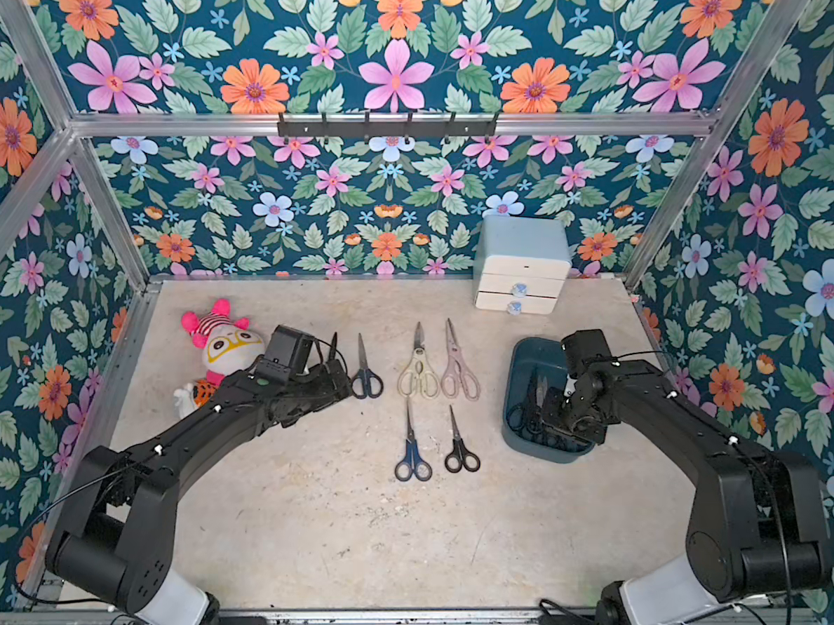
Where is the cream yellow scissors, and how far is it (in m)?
(419, 376), 1.041 m
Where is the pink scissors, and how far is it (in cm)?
(458, 379), 105.2 cm
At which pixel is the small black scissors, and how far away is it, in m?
(459, 457), 0.938 m
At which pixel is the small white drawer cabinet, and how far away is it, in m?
(520, 263), 1.060 m
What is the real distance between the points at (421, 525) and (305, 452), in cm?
24.4
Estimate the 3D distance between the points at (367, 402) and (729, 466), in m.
0.633
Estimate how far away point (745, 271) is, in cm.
91.1
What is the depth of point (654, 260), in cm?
118.6
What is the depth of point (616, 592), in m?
0.664
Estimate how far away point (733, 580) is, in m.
0.446
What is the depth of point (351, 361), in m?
1.077
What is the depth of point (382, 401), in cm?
101.6
